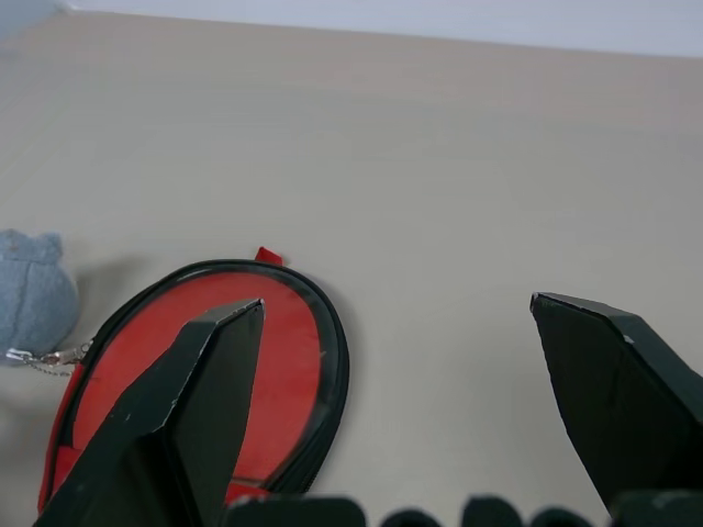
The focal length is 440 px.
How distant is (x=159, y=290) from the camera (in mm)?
325

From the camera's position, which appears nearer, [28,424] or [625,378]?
[625,378]

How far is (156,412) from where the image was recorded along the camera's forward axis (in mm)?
59

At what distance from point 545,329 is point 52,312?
1.017 feet

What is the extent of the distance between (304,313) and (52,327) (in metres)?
0.171

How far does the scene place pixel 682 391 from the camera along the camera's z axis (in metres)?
0.062

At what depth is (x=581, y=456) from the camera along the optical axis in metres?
0.082

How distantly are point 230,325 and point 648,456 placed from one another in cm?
7.1

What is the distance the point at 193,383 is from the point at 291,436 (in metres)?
0.204

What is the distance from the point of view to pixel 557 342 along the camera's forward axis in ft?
0.297

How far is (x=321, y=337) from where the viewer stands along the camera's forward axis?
0.294 m

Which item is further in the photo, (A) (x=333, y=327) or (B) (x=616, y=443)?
(A) (x=333, y=327)

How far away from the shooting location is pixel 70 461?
0.245 m

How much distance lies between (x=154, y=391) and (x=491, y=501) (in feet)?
0.156

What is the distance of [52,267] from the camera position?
28.9 centimetres

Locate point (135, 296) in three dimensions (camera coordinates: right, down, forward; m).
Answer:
(-0.157, 0.024, 0.322)

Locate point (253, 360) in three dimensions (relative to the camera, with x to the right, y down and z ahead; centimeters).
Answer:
(-2.1, 2.1, 9.6)

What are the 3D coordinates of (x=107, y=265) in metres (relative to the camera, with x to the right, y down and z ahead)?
(-0.197, 0.001, 0.355)

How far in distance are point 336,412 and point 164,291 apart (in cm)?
16.0

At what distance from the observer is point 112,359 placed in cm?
28.9

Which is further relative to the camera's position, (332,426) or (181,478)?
(332,426)
